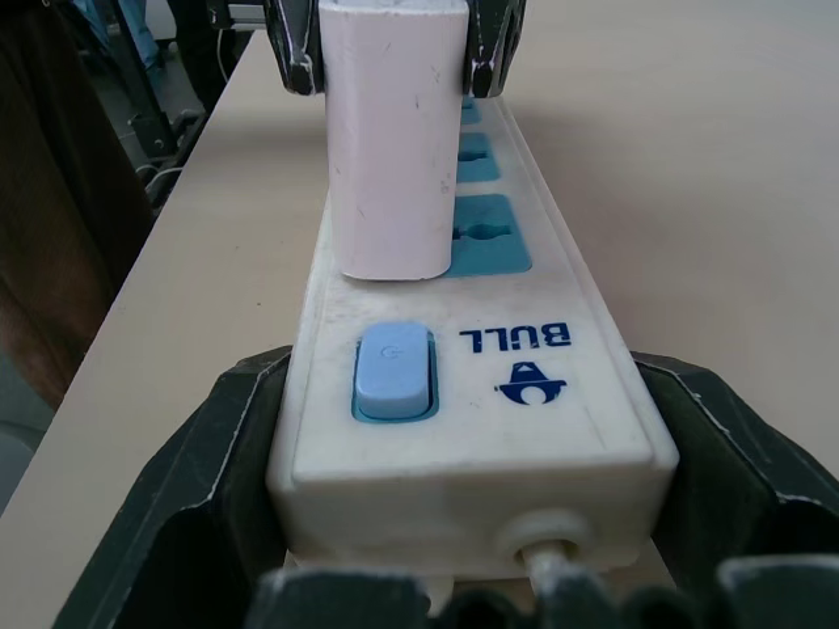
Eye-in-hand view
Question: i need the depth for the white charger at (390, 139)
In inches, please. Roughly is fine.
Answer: 3 inches

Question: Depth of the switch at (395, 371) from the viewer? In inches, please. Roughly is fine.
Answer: 3 inches

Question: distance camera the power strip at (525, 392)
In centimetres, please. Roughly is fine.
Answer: 8 centimetres

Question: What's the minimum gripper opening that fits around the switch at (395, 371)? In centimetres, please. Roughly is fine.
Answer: 1 centimetre

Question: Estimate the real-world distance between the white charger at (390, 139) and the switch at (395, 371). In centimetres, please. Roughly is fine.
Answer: 4 centimetres

